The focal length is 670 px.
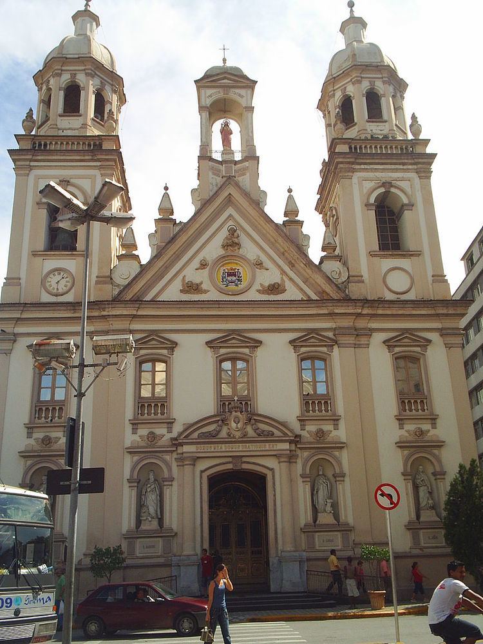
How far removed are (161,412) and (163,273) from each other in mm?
5745

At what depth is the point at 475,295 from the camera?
48625 mm

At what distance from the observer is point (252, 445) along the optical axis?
24578 millimetres

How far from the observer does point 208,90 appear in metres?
32.2

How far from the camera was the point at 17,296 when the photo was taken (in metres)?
26.7

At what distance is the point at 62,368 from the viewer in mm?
15344

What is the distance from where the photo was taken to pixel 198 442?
24.4 metres

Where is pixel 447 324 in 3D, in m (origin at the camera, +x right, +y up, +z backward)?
(8.49, -0.12, -27.44)

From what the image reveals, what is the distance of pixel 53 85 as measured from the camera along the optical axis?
31250 millimetres

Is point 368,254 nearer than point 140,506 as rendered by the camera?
No

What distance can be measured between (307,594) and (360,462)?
17.1 feet

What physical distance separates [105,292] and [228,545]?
11017 mm

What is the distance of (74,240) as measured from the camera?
28734 millimetres

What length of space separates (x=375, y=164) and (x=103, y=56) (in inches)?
566

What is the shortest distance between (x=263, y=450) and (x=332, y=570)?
4.80 m

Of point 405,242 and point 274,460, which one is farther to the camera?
point 405,242

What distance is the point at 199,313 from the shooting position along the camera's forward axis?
86.8 feet

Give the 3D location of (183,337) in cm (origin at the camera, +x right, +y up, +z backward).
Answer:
(-230, -60, -2631)

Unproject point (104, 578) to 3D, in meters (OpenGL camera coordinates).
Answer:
(-4.69, -8.75, -22.73)

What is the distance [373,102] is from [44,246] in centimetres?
1721

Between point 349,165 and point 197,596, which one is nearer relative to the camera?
point 197,596
